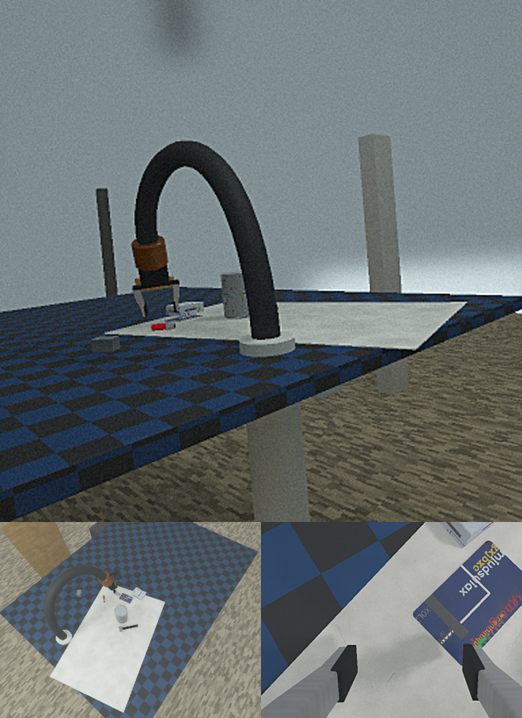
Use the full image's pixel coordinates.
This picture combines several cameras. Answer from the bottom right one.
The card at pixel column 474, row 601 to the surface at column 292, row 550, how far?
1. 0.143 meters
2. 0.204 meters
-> 1
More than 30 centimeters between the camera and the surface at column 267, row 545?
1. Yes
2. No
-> 2
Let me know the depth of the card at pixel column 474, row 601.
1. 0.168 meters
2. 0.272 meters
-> 1
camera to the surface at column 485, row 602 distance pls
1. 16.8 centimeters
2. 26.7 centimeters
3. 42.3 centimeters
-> 1
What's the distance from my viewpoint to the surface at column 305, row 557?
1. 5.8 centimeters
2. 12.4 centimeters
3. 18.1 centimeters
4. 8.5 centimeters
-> 3
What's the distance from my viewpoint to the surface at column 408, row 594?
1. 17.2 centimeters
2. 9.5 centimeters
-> 1
